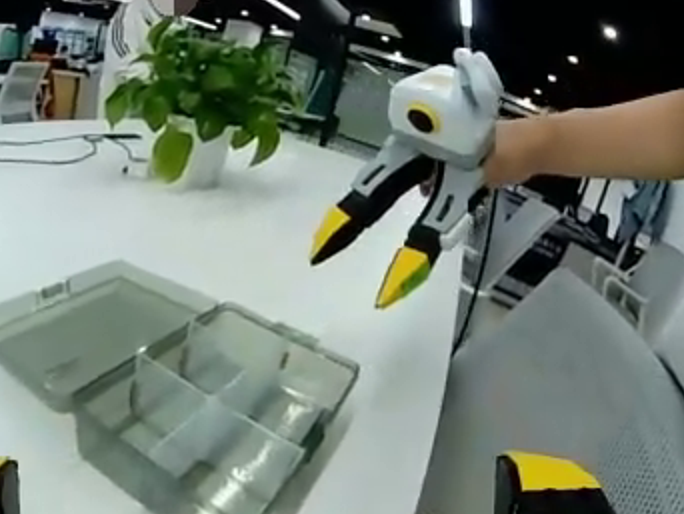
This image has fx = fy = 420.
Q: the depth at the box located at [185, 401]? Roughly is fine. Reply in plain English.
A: It's roughly 8 inches from the lens.
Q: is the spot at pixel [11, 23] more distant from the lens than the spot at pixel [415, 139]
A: Yes.
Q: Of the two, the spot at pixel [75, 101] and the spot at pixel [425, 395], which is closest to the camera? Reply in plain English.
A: Looks like the spot at pixel [425, 395].
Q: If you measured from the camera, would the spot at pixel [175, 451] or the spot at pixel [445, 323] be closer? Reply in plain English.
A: The spot at pixel [175, 451].
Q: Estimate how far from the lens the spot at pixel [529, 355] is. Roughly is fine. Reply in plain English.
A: Estimated at 13 inches.
